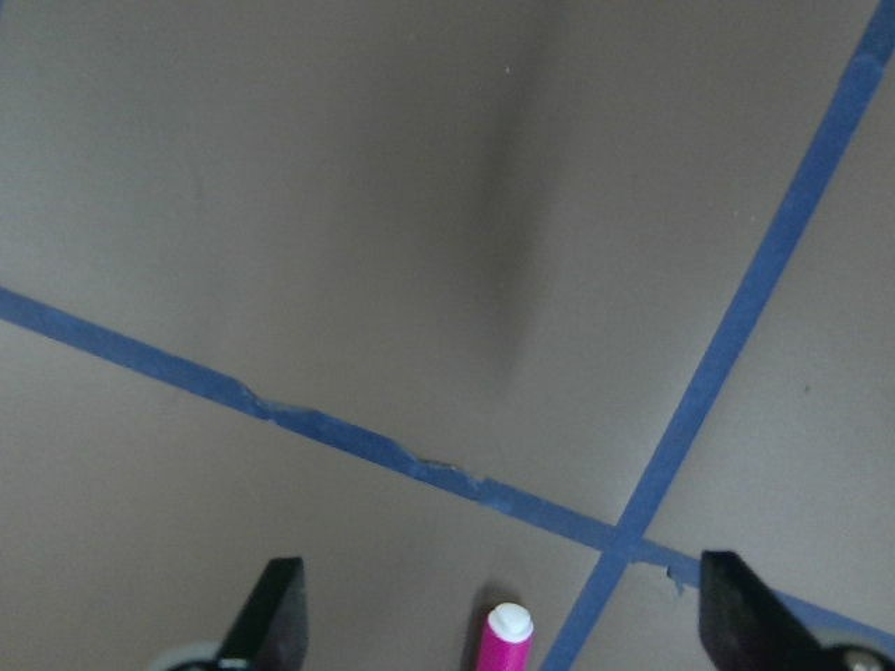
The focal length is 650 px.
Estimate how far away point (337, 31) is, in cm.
17.3
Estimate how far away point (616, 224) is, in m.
0.184
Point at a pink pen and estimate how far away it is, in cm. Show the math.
Pixel: (508, 629)
Edges: (482, 634), (530, 644)
Apparent span = √((530 - 482)² + (644 - 634)²) = 49 px
True span ≈ 1.6 cm
Distance = focal length × true span / apparent span = 650 × 1.6 / 49 = 21.2 cm
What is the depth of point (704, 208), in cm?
18.2
